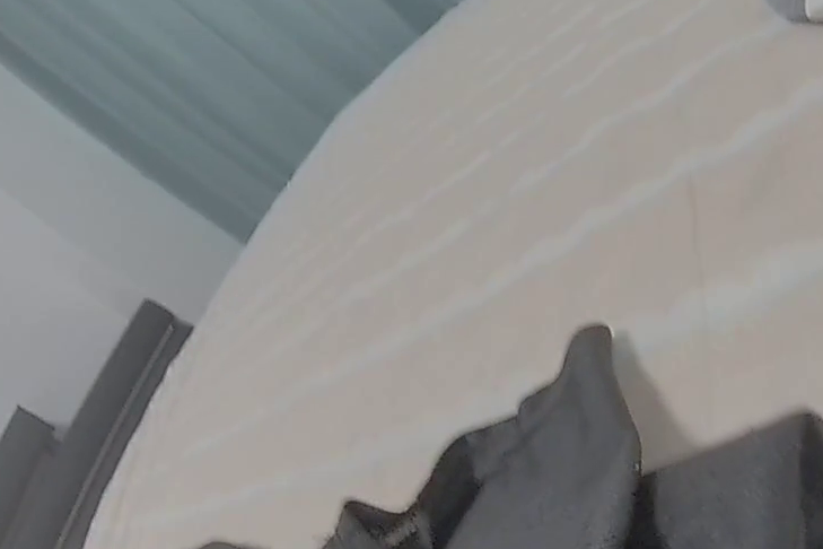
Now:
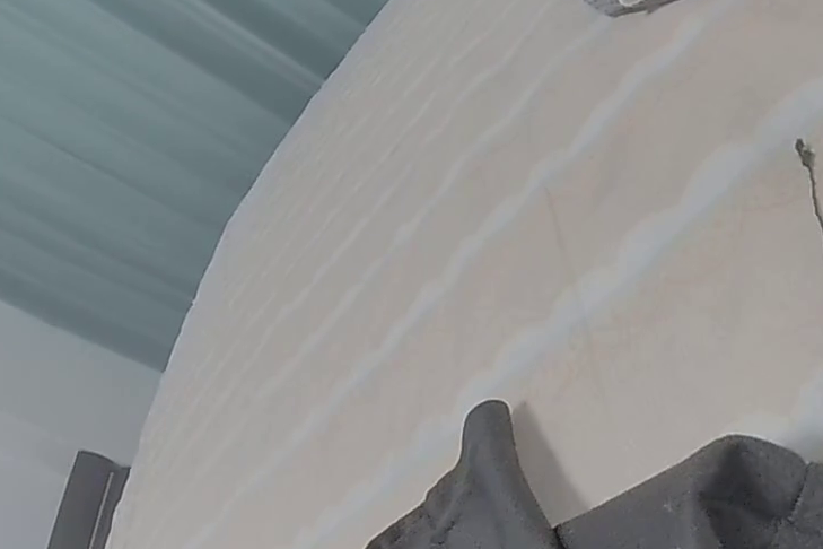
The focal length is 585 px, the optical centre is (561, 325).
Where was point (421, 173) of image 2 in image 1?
[558, 125]
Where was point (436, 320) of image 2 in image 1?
[549, 278]
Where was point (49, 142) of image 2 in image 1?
[180, 2]
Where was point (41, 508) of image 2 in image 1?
[97, 345]
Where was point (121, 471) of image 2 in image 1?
[182, 328]
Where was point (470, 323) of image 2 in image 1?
[585, 293]
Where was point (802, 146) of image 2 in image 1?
out of view
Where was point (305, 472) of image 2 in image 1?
[380, 388]
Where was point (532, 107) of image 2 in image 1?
[689, 92]
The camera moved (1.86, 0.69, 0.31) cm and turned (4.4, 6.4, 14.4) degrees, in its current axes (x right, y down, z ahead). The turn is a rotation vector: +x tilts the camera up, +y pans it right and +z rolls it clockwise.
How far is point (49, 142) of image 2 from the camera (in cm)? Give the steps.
Same point in image 1: (180, 2)
Lens distortion: too large to triangulate
Depth by eye ≈ 139.8 cm
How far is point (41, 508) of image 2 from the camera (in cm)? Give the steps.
Same point in image 1: (97, 345)
Lens distortion: too large to triangulate
Depth by eye ≈ 171.1 cm
